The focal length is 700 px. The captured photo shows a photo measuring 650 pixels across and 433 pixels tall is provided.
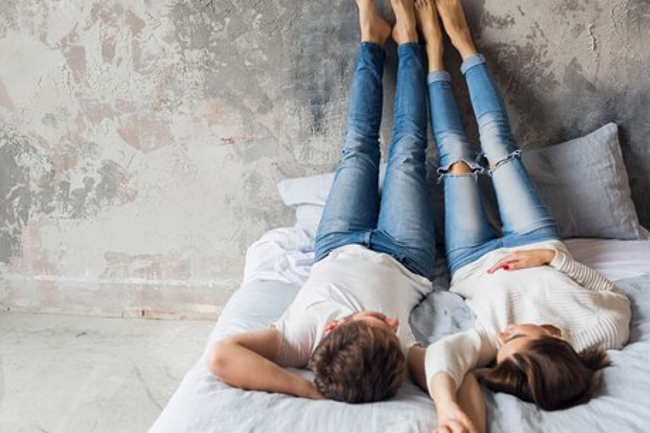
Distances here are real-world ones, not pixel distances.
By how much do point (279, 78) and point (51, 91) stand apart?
37.6 inches

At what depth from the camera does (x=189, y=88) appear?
275cm

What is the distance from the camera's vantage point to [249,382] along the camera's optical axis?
164 cm

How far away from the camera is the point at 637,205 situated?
272 cm

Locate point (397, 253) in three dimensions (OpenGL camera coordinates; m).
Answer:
(0.23, -0.12, -2.28)

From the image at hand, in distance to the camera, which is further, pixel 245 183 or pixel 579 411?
pixel 245 183

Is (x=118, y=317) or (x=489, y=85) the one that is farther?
(x=118, y=317)

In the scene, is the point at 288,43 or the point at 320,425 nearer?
the point at 320,425

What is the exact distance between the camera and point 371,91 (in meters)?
2.53

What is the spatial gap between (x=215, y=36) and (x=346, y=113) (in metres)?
0.59

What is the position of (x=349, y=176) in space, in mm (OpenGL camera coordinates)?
(85, 144, -2481)

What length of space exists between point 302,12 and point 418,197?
0.85 m

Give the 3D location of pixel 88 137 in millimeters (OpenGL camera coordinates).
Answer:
(-983, 327, -2869)

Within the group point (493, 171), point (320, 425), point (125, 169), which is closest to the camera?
point (320, 425)

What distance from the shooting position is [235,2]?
263 cm

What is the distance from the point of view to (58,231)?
3003 mm

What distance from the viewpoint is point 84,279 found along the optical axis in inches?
120

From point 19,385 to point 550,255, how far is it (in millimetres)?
1894

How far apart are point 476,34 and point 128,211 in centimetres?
159

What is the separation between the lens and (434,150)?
2.72 metres

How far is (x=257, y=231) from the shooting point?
291 cm

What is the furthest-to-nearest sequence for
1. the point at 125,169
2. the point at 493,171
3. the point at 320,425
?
the point at 125,169
the point at 493,171
the point at 320,425

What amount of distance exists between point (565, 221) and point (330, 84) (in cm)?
101
